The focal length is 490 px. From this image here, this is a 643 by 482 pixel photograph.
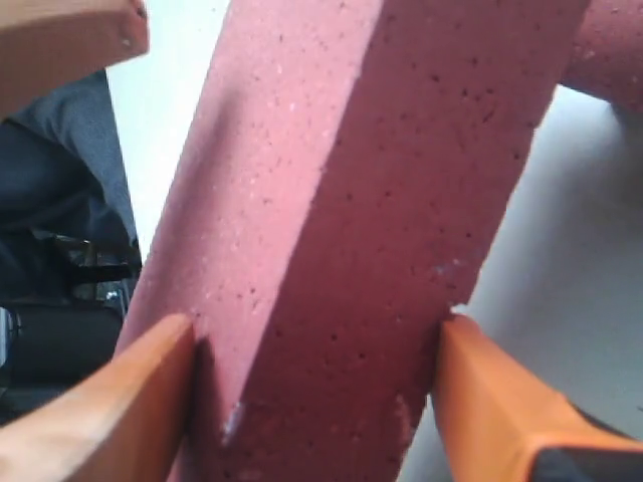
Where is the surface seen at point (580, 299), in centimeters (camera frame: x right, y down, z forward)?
(11.0, 3.4, 21.1)

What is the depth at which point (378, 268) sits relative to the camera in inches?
3.99

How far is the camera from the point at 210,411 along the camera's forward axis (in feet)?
0.341

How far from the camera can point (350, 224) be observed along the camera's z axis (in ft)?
0.319

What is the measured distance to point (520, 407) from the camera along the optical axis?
0.259ft

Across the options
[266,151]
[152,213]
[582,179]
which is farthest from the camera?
[152,213]

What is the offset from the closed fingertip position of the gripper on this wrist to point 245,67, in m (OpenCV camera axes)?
(-0.022, -0.079, 0.032)

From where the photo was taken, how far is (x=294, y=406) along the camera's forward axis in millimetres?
101

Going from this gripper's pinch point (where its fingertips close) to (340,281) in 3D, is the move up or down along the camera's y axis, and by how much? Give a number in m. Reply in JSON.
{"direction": "up", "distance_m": 0.020}

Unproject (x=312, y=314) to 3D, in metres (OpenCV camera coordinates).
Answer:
(-0.001, 0.019, 0.098)

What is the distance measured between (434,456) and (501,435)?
0.597ft

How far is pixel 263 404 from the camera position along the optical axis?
98 mm

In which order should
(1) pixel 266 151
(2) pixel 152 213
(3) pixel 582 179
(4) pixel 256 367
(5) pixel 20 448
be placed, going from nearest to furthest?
(5) pixel 20 448
(4) pixel 256 367
(1) pixel 266 151
(3) pixel 582 179
(2) pixel 152 213

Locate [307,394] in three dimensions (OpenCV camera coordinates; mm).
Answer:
(-2, 35, 101)

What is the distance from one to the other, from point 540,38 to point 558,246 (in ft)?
0.472

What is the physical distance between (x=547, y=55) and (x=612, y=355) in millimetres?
148

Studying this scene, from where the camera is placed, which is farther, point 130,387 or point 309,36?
point 309,36

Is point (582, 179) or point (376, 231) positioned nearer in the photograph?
point (376, 231)

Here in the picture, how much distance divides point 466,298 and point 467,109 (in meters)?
0.041

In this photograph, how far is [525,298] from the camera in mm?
226

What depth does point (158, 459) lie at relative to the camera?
9.3cm

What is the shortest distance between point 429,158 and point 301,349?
1.82 inches

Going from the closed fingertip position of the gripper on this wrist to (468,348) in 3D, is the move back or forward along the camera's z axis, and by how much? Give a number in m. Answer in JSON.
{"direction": "back", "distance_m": 0.022}

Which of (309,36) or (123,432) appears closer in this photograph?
(123,432)

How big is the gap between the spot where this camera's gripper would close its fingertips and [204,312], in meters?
0.029

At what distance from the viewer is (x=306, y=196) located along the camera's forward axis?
0.312ft

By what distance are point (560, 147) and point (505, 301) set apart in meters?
0.075
